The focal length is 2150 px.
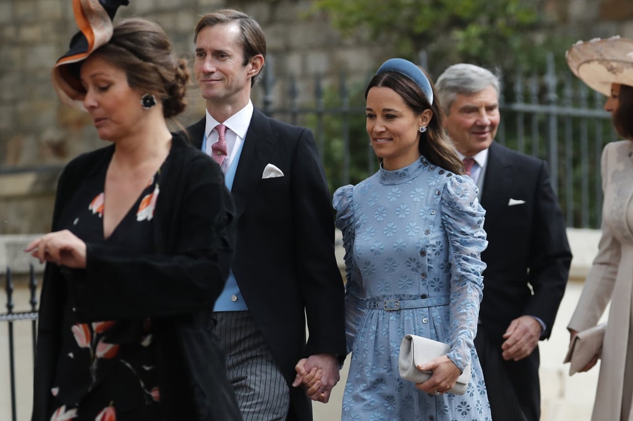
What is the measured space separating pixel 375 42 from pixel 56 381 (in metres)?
20.3

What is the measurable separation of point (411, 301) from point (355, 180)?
11.0m

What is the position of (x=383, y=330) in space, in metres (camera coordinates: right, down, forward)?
(0.23, 0.42, 7.51)

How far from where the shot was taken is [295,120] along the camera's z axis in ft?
45.2

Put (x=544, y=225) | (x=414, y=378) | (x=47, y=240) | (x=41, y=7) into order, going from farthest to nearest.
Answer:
(x=41, y=7) → (x=544, y=225) → (x=414, y=378) → (x=47, y=240)

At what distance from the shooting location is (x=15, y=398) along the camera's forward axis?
12305 millimetres

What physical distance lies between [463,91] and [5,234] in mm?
16568

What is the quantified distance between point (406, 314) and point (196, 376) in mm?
1970

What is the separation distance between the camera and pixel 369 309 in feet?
25.2

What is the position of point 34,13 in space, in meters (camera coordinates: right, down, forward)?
(-3.83, -2.67, 29.17)

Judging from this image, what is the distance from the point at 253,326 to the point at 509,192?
2377 mm

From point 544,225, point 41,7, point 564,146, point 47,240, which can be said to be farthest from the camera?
point 41,7

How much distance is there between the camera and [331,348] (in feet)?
25.1

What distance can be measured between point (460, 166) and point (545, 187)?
1999mm

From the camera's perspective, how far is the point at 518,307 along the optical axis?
9539 mm

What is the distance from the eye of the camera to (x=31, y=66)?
97.6 ft

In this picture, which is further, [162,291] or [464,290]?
[464,290]

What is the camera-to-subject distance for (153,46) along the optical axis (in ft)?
19.4

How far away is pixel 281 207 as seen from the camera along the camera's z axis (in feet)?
25.7

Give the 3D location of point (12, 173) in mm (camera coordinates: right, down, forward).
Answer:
(-2154, -262, 15219)

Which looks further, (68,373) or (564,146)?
(564,146)

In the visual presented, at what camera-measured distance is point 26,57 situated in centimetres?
2961

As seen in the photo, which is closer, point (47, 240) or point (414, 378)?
point (47, 240)
